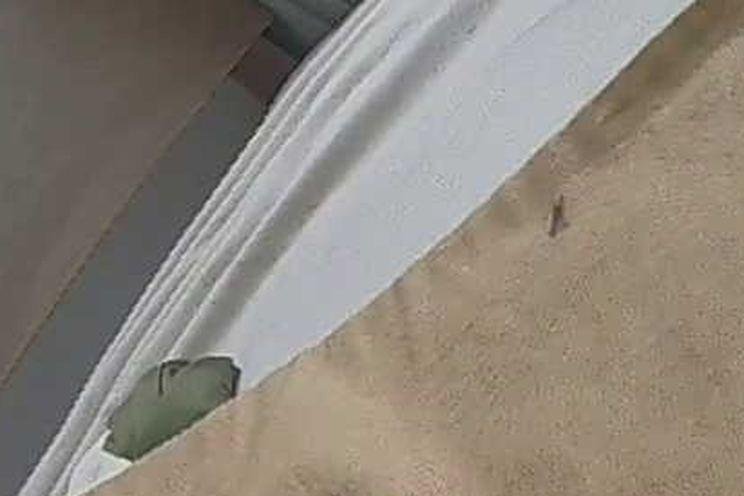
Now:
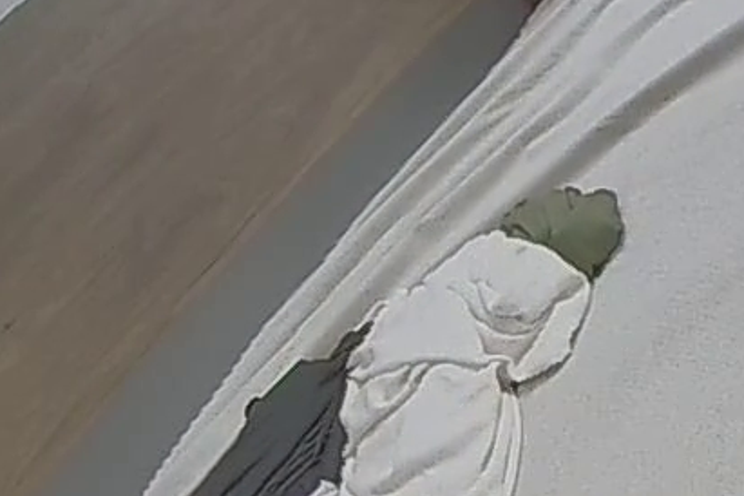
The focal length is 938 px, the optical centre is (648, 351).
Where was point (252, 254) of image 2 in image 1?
out of view
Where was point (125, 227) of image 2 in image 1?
out of view
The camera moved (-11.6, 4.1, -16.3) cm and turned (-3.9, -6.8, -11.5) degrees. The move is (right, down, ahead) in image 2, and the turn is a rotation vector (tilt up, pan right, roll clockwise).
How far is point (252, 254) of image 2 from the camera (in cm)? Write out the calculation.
In image 1: out of view, so can't triangulate
Estimated depth ≈ 108.8 cm
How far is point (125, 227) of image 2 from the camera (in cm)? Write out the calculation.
In image 1: out of view, so can't triangulate
Estimated depth ≈ 98.0 cm
